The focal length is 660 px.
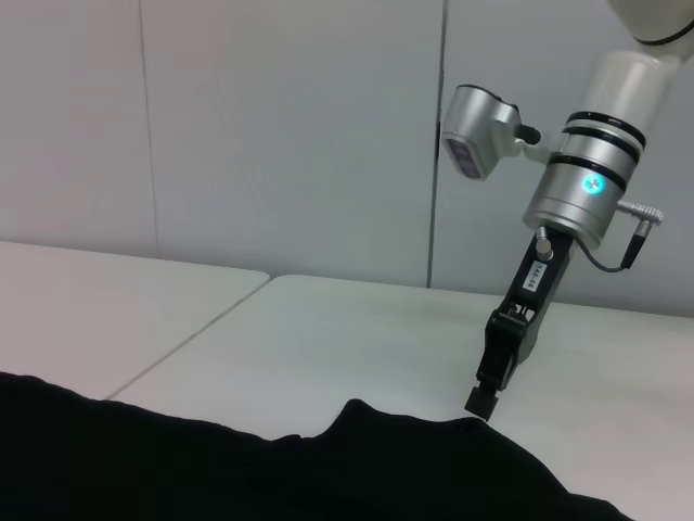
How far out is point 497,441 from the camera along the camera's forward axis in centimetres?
45.5

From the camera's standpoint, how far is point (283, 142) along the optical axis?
0.807m

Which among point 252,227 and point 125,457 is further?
point 252,227

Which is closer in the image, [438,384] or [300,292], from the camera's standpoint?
[438,384]

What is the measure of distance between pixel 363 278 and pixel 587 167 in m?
0.409

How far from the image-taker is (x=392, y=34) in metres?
0.737

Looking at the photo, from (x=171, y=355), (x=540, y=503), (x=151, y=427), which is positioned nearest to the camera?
(x=540, y=503)

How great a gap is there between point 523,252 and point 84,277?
0.529 m

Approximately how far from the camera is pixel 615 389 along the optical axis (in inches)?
21.97

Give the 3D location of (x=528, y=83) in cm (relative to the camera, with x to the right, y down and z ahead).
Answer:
(20.2, -19.5, 71.3)

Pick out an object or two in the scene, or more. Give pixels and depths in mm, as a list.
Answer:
- shirt [218, 468]: 430 mm
- table [326, 327]: 679 mm

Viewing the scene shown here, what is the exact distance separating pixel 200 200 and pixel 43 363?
0.330 meters

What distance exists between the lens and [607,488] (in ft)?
1.396

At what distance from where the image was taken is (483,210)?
2.511 ft

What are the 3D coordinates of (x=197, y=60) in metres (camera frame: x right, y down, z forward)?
(-0.172, -0.247, 0.806)

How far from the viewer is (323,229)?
827 mm

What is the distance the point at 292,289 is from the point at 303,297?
1.33 inches

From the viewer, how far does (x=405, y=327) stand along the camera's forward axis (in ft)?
2.236
